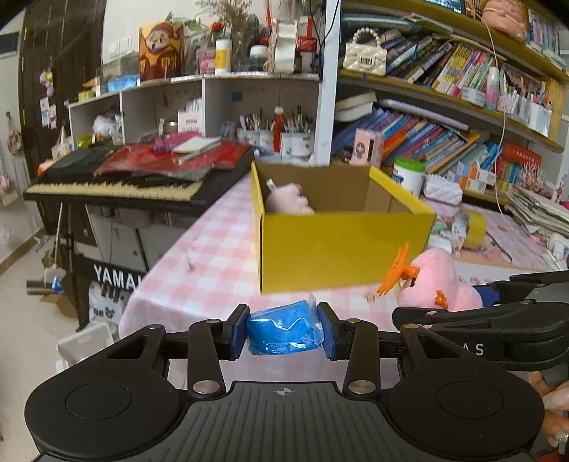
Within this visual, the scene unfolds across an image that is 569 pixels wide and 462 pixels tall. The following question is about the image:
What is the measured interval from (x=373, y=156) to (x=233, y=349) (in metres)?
0.653

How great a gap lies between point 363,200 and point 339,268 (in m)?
0.241

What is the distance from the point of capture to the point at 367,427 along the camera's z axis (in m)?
0.045

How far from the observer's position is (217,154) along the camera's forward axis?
68.4 centimetres

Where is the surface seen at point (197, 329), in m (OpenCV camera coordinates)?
(-0.033, 0.032, 0.093)

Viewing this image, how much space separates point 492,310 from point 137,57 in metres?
1.301

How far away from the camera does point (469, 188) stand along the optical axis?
0.717 meters

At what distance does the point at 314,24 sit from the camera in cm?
61.7

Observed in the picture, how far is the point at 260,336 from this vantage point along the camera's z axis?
0.413 feet

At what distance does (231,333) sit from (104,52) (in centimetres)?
161.1

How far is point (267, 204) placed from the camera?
0.448 meters

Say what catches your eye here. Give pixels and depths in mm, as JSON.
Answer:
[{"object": "pink plush chick", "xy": [441, 281], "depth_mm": 163}, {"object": "pink checked tablecloth", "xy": [213, 256], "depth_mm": 406}, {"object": "blue plastic-wrapped packet", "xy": [283, 332], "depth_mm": 125}, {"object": "open yellow cardboard box", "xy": [341, 245], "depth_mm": 318}, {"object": "keyboard piano", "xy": [114, 185], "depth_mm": 626}]

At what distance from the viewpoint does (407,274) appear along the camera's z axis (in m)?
0.179

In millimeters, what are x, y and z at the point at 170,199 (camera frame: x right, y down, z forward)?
(-268, -107, 569)

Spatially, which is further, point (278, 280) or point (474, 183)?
point (474, 183)

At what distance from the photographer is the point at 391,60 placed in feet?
1.966

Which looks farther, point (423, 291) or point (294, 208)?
point (294, 208)
